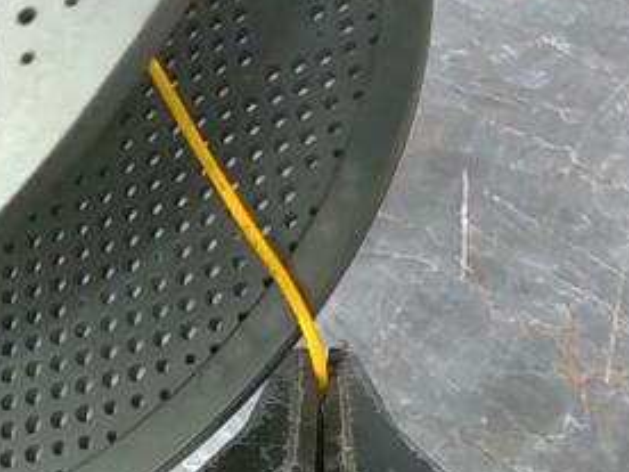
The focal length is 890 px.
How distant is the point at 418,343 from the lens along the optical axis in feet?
1.44

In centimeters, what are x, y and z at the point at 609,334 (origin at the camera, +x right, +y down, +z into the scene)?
(13.6, 4.5, 40.6)

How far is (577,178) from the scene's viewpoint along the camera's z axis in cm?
45.5

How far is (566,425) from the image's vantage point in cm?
39.0

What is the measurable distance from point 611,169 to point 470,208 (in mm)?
74

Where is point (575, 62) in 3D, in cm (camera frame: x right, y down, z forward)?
(14.5, -9.6, 49.5)

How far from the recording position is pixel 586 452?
381 millimetres

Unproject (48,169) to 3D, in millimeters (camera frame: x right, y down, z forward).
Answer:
(-23, -6, 77)

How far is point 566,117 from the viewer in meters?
0.48

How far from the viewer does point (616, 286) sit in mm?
417

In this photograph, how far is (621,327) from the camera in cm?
40.5

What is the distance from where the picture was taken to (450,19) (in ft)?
1.79

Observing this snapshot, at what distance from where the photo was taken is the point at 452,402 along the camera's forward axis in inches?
16.35
